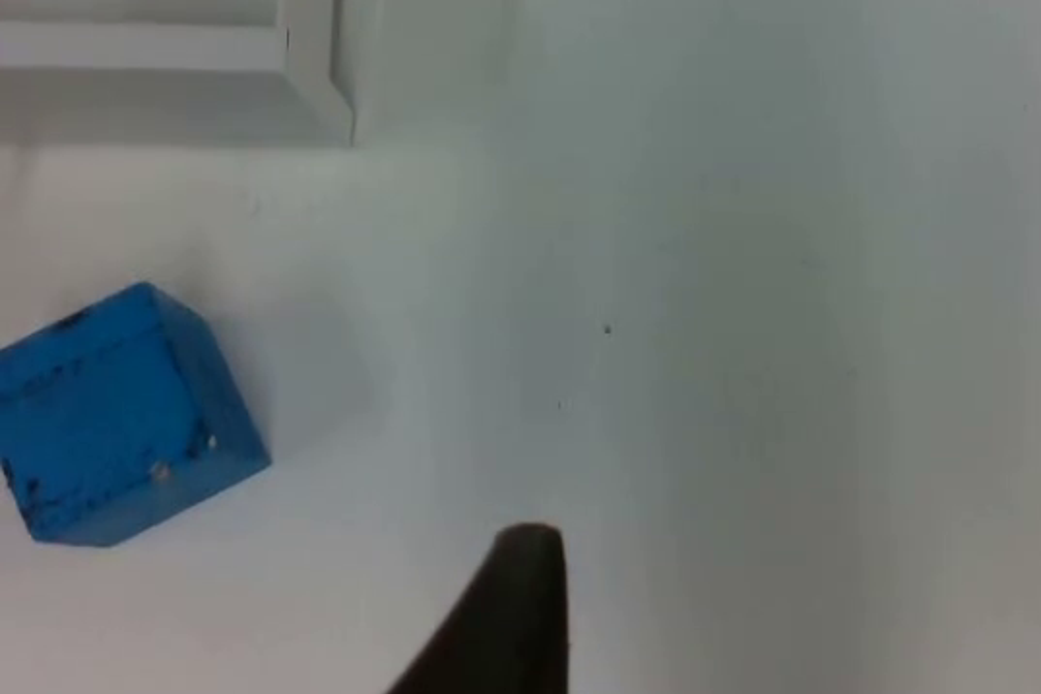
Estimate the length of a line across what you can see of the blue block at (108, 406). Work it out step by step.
Actual size: about 6.4 cm
Opposite edges: (66, 318), (163, 521)
Apparent size = sqrt((163 - 66)^2 + (521 - 318)^2) = 225 px
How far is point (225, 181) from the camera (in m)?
0.36
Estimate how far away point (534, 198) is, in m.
0.36
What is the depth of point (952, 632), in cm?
33.5
